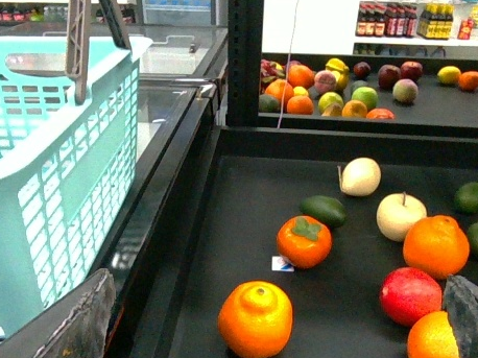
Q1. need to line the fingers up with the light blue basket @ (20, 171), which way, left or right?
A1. left

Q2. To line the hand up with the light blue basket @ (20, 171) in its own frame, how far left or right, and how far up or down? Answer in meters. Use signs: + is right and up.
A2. [-0.136, -0.036]

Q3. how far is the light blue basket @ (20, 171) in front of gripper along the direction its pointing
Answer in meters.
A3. 0.137

